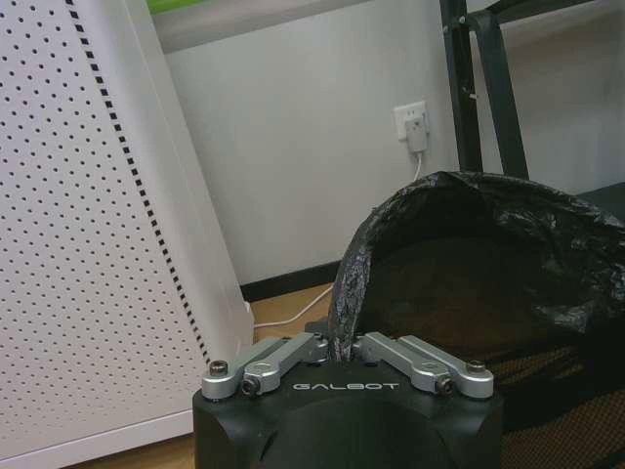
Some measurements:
Between the wall socket near (402, 117) and the bin near (469, 294), the one lying at greater depth is the wall socket.
The extra depth of the spot at (431, 52) over the spot at (155, 311) is 42.1 cm.
Taking depth into account, the bin near (469, 294) and the wall socket near (402, 117) are 80.8 cm apart.
In this image, the depth of the spot at (116, 260) is roughly 51.0 cm.
Of the spot at (271, 43) and the spot at (186, 146), the one nearer the lens is the spot at (186, 146).
The range from the camera to the spot at (568, 86) is 101.1 cm.
